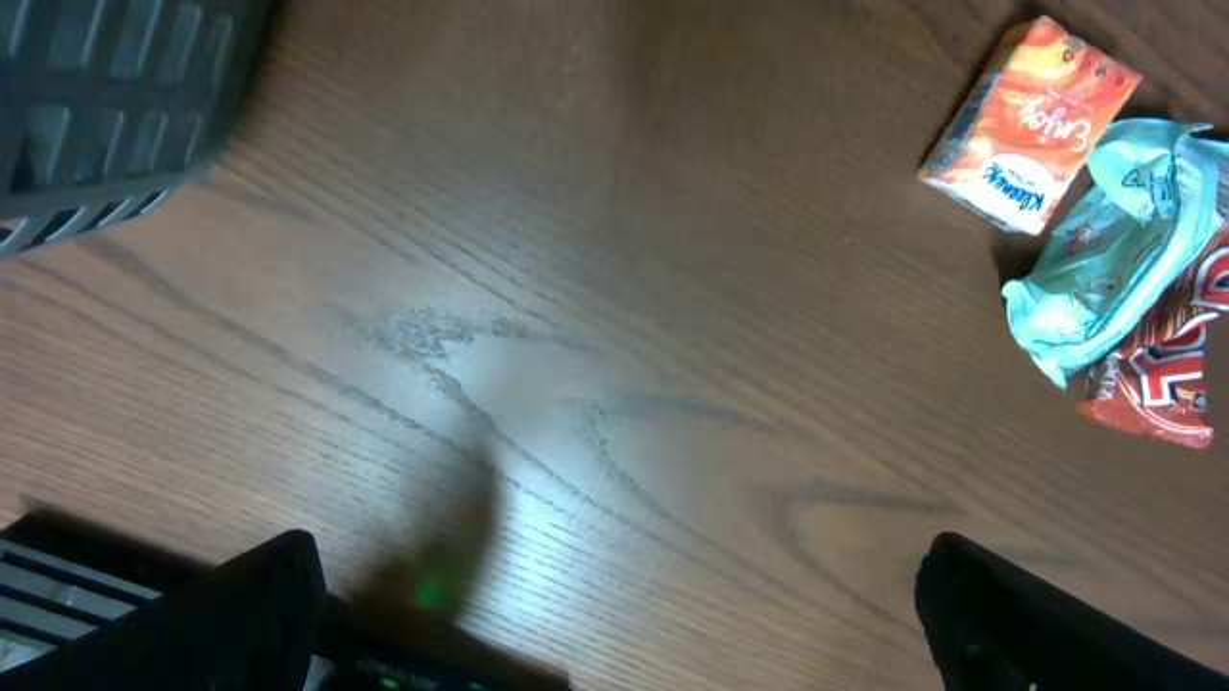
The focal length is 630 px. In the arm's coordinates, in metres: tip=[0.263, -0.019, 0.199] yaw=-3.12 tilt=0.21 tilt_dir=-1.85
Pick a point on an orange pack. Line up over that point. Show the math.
Orange pack: pixel (1051, 89)
Where the gripper would land: (589, 301)
Error right in the image ≈ 0.187 m
Error up in the image ≈ 0.096 m
Image right, in the arm's axes = (cos(yaw), sin(yaw)) = (cos(-3.12), sin(-3.12)) = (-1.000, -0.022)
Image up, in the arm's axes = (-sin(yaw), cos(yaw)) = (0.022, -1.000)
Move = error right * image right + error up * image up = 0.187 * (-1.000, -0.022) + 0.096 * (0.022, -1.000) = (-0.185, -0.100) m
New position = tip + move = (0.263, -0.019) + (-0.185, -0.100) = (0.078, -0.119) m
Length of the move = sqrt((-0.185)^2 + (-0.100)^2) = 0.210 m
Lined up before the move (within 0.02 m)? 0.210 >= 0.02, so no
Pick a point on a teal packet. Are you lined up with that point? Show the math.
Teal packet: pixel (1137, 229)
Where the gripper would land: (589, 301)
Error right in the image ≈ 0.237 m
Error up in the image ≈ 0.041 m
Image right, in the arm's axes = (cos(yaw), sin(yaw)) = (cos(-3.12), sin(-3.12)) = (-1.000, -0.022)
Image up, in the arm's axes = (-sin(yaw), cos(yaw)) = (0.022, -1.000)
Move = error right * image right + error up * image up = 0.237 * (-1.000, -0.022) + 0.041 * (0.022, -1.000) = (-0.236, -0.046) m
New position = tip + move = (0.263, -0.019) + (-0.236, -0.046) = (0.027, -0.065) m
Length of the move = sqrt((-0.236)^2 + (-0.046)^2) = 0.240 m
Lined up (within 0.02 m)? 0.240 >= 0.02, so no
